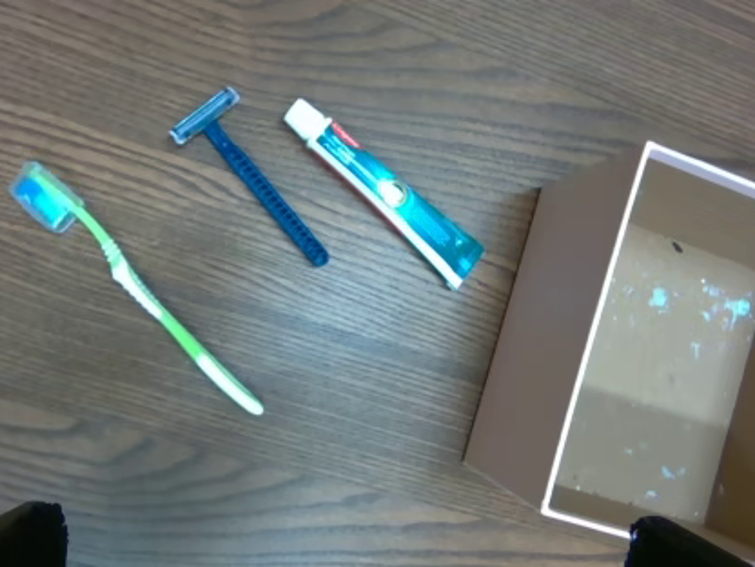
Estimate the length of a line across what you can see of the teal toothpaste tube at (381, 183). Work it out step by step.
Real span ≈ 14.4 cm
Endpoints: (296, 100), (470, 270)
Apparent span = √((470 − 296)² + (270 − 100)²) = 243 px
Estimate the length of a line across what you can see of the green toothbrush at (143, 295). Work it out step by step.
Real span ≈ 18.6 cm
Endpoints: (21, 172), (261, 413)
Apparent span = √((261 − 21)² + (413 − 172)²) = 340 px
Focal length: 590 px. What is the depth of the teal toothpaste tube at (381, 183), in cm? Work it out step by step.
Distance = focal length × real span ÷ apparent span = 590 × 14.4 ÷ 243 = 35.0 cm
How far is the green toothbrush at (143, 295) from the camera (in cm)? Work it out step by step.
Distance = focal length × real span ÷ apparent span = 590 × 18.6 ÷ 340 = 32.3 cm
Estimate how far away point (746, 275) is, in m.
0.406
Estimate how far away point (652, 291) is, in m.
0.394
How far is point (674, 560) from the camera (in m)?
0.082
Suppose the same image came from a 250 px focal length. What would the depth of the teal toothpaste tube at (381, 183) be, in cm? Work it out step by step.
Distance = focal length × real span ÷ apparent span = 250 × 14.4 ÷ 243 = 14.8 cm
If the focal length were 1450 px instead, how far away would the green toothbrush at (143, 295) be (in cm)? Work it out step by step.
Distance = focal length × real span ÷ apparent span = 1450 × 18.6 ÷ 340 = 79.3 cm
